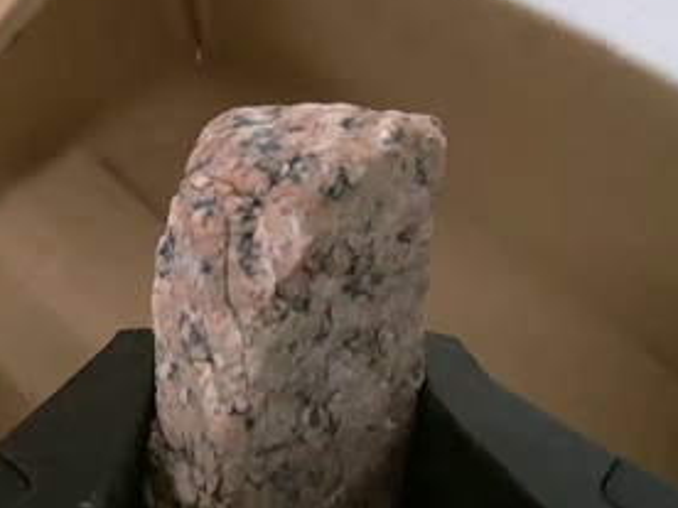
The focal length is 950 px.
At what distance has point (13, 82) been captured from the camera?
1.013ft

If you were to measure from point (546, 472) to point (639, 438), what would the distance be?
0.718 ft

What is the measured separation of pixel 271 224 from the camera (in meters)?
0.08

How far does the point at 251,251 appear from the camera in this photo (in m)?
0.08

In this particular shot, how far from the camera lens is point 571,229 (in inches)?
11.12

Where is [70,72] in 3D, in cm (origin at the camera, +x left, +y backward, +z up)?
(9.4, -32.7, 6.4)

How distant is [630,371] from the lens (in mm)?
292

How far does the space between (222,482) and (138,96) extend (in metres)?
0.29

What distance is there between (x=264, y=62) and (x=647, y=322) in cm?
15.6

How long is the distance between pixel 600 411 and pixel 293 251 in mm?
226

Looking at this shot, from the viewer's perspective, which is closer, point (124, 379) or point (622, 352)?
point (124, 379)

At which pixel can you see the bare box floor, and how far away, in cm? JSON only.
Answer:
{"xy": [524, 359], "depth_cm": 29.4}

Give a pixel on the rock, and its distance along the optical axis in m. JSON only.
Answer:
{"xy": [283, 344], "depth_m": 0.080}

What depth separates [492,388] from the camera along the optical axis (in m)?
0.09

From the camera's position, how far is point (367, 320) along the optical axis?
86mm

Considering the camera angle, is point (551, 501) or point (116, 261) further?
point (116, 261)

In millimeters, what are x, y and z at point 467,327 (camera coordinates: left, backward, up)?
(-38, -299, -22)

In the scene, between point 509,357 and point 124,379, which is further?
point 509,357

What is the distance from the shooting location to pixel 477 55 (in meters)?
0.26
